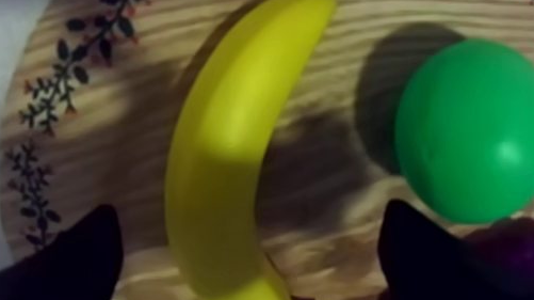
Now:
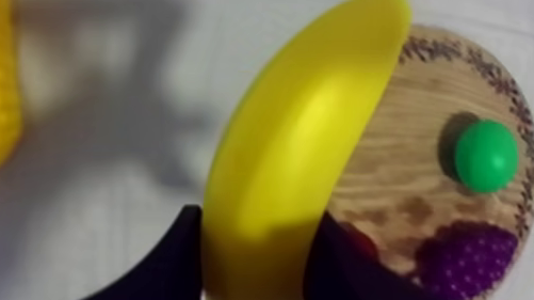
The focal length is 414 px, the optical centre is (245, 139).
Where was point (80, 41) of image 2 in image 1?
out of view
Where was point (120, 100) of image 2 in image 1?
out of view
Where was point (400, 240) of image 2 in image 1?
out of view
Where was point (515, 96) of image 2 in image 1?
out of view
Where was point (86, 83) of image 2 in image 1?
out of view
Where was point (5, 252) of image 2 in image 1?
out of view
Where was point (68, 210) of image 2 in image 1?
out of view
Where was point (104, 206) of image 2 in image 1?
out of view
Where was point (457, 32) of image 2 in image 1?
out of view
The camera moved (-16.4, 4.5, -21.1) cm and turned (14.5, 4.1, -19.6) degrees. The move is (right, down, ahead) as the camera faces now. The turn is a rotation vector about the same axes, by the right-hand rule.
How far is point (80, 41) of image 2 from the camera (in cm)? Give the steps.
Same point in image 1: out of view, so can't triangulate
Depth ≈ 34.6 cm
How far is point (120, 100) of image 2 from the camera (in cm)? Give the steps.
Same point in image 1: out of view, so can't triangulate
Depth ≈ 35.4 cm
